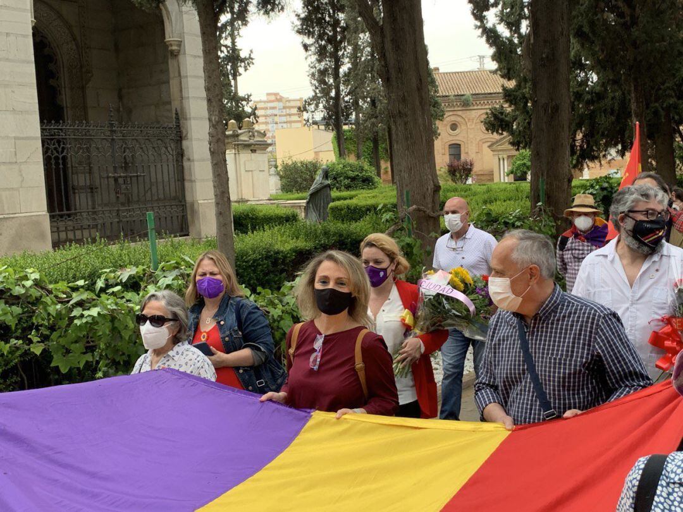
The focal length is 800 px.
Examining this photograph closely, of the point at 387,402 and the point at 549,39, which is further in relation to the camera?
the point at 549,39

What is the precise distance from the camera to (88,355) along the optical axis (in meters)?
6.30

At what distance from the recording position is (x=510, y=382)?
12.4 ft

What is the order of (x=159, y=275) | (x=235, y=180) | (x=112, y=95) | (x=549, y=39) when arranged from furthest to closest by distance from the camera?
(x=235, y=180)
(x=112, y=95)
(x=549, y=39)
(x=159, y=275)

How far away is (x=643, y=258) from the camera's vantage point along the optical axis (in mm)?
4773

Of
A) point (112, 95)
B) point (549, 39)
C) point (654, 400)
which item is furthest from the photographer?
point (112, 95)

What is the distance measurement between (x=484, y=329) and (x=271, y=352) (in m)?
1.73

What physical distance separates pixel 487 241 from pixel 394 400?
3.40 meters

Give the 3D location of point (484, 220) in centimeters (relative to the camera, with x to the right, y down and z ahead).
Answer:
(229, -56, 1286)

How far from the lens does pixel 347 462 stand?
3629 millimetres

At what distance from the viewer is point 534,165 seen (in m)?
13.9

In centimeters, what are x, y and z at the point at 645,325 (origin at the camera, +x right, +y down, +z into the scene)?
(176, 40, 464)

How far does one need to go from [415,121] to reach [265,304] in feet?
14.7

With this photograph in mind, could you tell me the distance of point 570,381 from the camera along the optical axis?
356cm

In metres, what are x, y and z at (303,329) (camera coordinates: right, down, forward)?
(-0.21, 0.40, 4.38)

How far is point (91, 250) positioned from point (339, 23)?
35.8ft

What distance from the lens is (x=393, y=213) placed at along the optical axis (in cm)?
1075

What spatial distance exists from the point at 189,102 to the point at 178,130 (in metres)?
0.66

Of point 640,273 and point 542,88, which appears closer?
point 640,273

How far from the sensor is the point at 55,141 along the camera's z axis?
15227mm

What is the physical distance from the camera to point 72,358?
6.29 m

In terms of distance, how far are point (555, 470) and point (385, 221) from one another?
25.2ft

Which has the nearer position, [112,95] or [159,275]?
[159,275]
